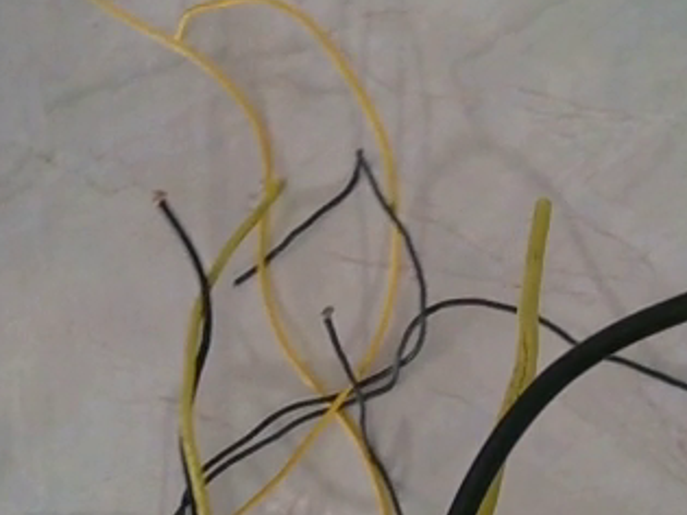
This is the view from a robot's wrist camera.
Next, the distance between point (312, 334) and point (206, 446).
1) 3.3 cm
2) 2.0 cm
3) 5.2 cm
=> 3
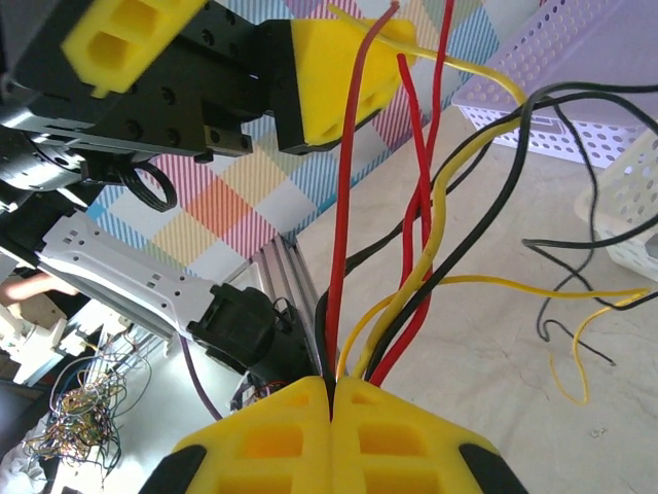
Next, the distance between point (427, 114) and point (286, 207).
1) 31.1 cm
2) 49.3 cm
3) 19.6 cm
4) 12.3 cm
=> 1
